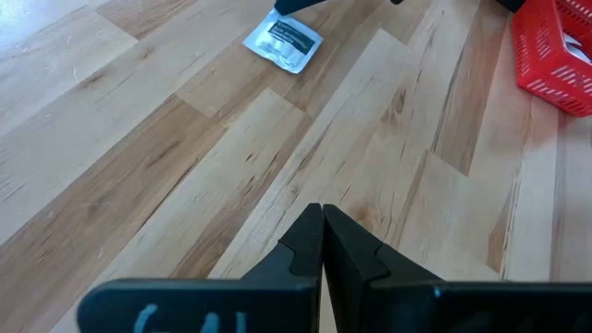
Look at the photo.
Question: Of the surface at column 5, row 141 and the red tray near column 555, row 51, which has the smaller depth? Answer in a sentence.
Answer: Of the red tray near column 555, row 51 and the surface at column 5, row 141, the one nearer the lens is the surface at column 5, row 141.

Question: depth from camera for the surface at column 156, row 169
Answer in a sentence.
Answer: The depth of the surface at column 156, row 169 is 17.6 cm.

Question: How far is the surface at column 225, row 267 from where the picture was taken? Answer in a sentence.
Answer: Measured from the camera, the surface at column 225, row 267 is 16.6 cm away.

